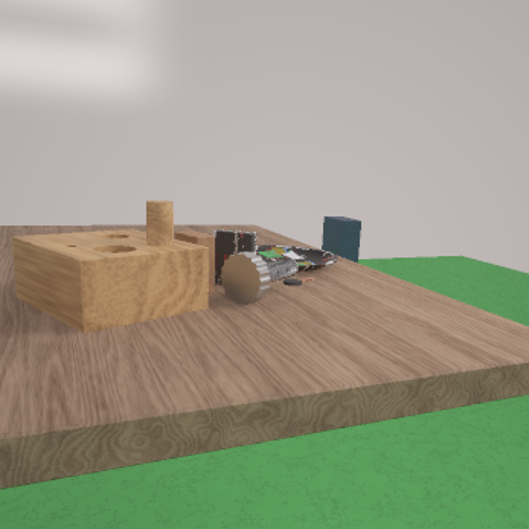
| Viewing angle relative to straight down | 79° |
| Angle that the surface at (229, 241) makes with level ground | 89° |
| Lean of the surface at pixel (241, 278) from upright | 0° |
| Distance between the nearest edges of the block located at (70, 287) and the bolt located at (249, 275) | 28 mm |
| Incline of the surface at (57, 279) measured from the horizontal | 90° |
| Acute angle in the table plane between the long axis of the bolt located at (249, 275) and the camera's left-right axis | 53° |
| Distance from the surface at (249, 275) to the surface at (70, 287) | 153 mm |
